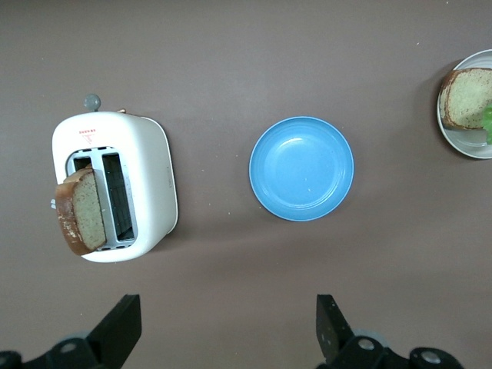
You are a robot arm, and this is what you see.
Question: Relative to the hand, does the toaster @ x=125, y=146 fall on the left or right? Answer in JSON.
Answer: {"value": "left"}

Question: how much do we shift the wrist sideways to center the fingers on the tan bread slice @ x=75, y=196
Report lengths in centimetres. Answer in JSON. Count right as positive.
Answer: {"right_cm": -20.6}

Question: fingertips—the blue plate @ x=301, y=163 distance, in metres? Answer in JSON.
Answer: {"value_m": 0.445}

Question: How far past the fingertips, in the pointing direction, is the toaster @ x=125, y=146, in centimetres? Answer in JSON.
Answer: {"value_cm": 26.6}

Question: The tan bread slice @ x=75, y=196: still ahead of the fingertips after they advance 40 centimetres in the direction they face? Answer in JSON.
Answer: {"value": false}

